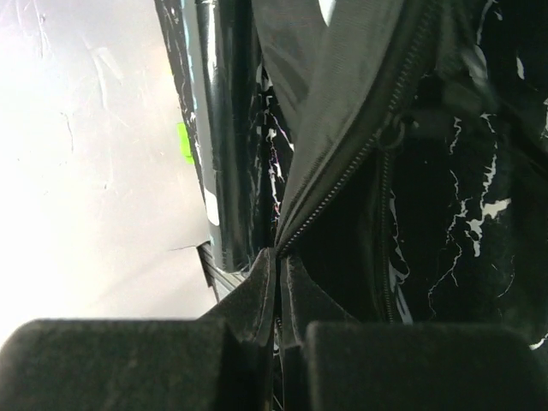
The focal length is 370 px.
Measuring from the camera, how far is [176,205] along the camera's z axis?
66.3 cm

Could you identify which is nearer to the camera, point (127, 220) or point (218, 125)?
point (218, 125)

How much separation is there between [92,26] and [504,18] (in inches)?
20.40

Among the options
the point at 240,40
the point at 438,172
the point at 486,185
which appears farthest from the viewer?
the point at 240,40

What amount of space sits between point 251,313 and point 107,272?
0.62 meters

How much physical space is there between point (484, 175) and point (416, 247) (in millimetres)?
81

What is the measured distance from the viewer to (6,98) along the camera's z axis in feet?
1.59

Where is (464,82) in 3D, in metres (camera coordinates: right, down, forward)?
(0.105, -0.067, 0.200)

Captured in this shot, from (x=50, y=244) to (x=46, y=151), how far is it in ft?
0.47

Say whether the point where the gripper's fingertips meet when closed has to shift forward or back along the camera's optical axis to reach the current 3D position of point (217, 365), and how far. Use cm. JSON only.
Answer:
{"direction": "back", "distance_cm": 11.5}

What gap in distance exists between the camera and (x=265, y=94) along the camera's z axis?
356 millimetres

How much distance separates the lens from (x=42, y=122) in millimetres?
515

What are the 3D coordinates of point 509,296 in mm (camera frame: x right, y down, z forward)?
(148, 57, 226)

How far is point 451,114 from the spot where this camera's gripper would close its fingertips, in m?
0.14

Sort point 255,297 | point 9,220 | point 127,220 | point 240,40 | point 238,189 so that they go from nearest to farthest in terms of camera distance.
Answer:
point 255,297 < point 240,40 < point 238,189 < point 9,220 < point 127,220

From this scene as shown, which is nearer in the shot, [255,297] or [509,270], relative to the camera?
[255,297]

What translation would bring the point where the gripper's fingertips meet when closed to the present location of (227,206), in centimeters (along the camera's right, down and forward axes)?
(-5.3, -2.0, 25.4)

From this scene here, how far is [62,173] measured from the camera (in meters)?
0.55

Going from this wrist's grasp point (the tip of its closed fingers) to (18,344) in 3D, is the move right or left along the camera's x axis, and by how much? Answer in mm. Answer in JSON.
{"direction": "left", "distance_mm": 26}

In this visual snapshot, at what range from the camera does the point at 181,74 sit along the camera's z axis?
0.51 meters

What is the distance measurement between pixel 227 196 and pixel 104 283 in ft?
1.19

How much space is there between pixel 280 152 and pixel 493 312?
0.760ft

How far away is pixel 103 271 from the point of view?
0.62 metres

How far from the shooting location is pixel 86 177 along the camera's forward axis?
0.57 m

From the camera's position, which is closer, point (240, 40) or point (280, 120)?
point (240, 40)

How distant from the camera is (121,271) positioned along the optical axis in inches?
25.28

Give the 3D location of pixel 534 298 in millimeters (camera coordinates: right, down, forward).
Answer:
(155, 55, 213)
